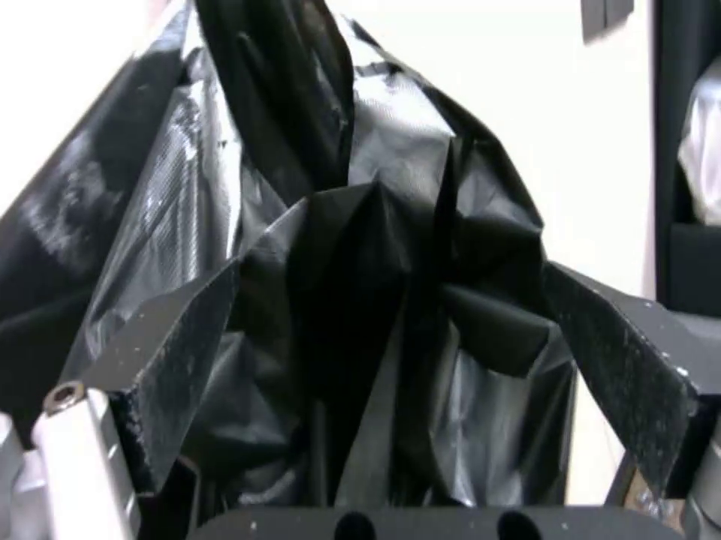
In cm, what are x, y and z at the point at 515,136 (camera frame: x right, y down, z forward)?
(14.4, -9.3, 33.3)

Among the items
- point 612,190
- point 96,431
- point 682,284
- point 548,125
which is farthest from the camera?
point 682,284

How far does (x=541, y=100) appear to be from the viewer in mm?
358

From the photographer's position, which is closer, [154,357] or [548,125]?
[154,357]

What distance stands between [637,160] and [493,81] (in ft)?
1.461

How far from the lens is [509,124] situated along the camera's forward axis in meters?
0.324

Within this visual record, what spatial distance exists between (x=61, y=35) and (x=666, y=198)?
0.894m

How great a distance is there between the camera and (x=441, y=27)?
0.838 feet

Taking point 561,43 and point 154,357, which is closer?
point 154,357

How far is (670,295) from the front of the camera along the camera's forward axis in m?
0.742

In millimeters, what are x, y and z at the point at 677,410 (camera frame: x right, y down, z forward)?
(64, 21, 72)

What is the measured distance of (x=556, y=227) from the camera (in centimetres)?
40.6

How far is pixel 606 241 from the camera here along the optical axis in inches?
20.49

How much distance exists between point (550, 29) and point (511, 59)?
0.262 feet

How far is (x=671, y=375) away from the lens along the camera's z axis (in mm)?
74

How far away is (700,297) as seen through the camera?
0.707 m

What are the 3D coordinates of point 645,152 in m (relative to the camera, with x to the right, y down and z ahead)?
(0.491, -0.153, 0.617)

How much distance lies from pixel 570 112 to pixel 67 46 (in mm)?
444

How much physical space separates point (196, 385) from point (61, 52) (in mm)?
108

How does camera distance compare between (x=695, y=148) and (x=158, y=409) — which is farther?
(x=695, y=148)

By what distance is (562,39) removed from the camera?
1.239 ft

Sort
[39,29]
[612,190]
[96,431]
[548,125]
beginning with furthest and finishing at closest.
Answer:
[612,190]
[548,125]
[39,29]
[96,431]

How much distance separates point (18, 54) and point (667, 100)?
0.848 meters
